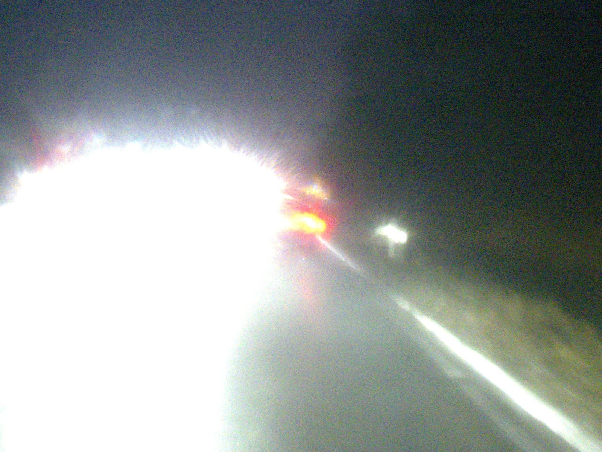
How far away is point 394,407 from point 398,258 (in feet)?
57.7

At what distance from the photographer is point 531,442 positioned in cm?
805

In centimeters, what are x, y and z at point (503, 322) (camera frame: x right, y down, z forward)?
(195, 92, 1238)

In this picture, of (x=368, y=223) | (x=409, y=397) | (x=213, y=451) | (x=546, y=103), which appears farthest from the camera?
(x=546, y=103)

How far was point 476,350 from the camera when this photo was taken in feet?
40.3

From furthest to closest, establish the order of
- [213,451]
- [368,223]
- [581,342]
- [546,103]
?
[546,103]
[368,223]
[581,342]
[213,451]

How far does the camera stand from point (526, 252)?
3337 centimetres

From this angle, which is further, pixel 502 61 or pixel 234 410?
pixel 502 61

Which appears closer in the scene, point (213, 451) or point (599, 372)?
point (213, 451)

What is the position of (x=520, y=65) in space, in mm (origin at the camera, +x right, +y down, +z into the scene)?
(6257, -4545, 36825)

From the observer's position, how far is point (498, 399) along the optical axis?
32.1 feet

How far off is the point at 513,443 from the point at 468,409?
1.12m

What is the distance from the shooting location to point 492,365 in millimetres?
11086

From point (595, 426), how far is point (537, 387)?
1.38 m

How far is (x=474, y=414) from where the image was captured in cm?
896

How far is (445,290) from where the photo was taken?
53.0ft

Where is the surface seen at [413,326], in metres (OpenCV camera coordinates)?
(1.29, 1.15, 14.82)

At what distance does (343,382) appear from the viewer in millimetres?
10308

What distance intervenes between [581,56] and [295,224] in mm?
12099

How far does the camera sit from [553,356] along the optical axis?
10.1 m

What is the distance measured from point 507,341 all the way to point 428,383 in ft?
4.84

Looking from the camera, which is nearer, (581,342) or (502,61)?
(581,342)

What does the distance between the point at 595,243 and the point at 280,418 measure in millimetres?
19692
